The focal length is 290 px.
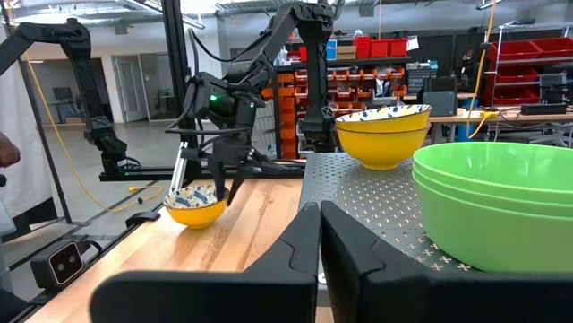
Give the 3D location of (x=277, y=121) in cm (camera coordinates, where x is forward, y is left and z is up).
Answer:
(295.7, 10.0, 42.0)

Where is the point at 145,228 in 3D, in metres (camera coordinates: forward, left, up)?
(0.554, 0.273, -0.125)

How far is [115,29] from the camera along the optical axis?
450.1 centimetres

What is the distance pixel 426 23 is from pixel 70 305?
5.154 m

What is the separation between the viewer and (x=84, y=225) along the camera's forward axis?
8.026 feet

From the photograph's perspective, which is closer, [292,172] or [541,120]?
[292,172]

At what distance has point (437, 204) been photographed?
0.181 metres

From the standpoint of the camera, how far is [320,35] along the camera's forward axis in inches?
26.52

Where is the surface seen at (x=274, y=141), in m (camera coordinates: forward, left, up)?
(3.122, 0.144, 0.232)

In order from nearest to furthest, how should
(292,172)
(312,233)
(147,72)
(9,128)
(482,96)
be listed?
(312,233) → (292,172) → (9,128) → (482,96) → (147,72)

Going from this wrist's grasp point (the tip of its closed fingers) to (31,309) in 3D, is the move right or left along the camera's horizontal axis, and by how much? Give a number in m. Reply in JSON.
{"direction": "left", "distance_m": 0.326}

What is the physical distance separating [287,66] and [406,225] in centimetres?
271.7

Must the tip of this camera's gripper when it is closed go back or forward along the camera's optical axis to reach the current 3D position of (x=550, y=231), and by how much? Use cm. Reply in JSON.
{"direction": "forward", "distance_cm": 3.7}

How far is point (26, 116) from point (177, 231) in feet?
8.009

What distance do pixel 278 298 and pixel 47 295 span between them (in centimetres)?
49.0

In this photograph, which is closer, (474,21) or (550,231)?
(550,231)

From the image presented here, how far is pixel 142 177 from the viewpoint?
32.59 inches

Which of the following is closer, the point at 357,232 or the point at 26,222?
the point at 357,232

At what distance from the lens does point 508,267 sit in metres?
0.164

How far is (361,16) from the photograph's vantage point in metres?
4.401

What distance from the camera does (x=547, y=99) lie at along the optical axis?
3.711m

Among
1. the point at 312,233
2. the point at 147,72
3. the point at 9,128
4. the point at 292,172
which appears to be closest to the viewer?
the point at 312,233

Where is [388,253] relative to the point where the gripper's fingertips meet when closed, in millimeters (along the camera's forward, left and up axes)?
(-43, -12, -2)

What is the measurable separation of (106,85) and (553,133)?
5.863m

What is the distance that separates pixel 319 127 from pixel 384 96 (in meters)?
1.887

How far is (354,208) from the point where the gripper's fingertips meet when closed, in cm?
18.3

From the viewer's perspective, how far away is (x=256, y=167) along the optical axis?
1.803ft
